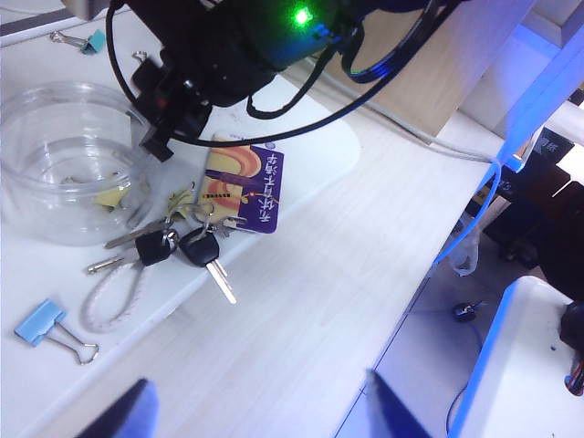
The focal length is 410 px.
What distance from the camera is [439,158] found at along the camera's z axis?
57.6 cm

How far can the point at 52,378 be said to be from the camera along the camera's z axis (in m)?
0.250

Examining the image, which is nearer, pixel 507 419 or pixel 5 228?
pixel 5 228

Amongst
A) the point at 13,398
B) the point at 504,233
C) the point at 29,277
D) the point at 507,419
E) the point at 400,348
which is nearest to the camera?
the point at 13,398

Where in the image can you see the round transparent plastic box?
(55, 137)

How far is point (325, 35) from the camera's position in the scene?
0.231m

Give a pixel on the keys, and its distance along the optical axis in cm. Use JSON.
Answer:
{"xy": [157, 246], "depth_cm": 30.2}

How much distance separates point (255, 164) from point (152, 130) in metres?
0.125

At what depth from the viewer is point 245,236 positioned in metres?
0.345

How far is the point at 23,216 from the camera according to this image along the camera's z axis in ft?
0.990

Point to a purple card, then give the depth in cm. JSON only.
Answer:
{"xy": [242, 187], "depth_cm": 36.8}

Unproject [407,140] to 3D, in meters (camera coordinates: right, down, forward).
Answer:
(0.151, -0.112, 0.580)

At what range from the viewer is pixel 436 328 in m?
1.290

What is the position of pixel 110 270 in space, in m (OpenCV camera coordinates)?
(-0.134, 0.036, 0.296)

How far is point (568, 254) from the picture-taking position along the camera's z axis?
1.303m

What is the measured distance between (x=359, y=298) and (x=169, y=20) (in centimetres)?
29.0

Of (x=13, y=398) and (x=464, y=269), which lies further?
(x=464, y=269)

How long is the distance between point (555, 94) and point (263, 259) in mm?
471

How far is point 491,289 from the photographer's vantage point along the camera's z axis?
144.4 centimetres

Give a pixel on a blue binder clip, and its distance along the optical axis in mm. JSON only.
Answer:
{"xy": [41, 321], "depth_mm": 259}

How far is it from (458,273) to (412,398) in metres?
0.431
